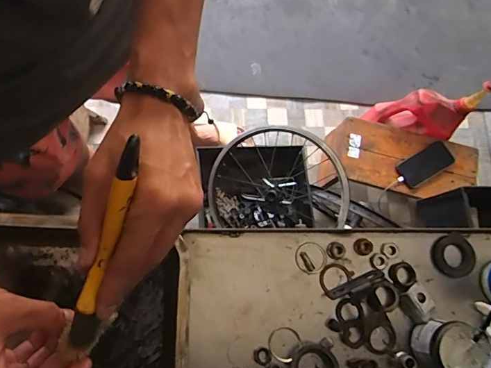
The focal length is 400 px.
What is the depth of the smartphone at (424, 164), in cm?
117.0
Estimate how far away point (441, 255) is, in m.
0.443
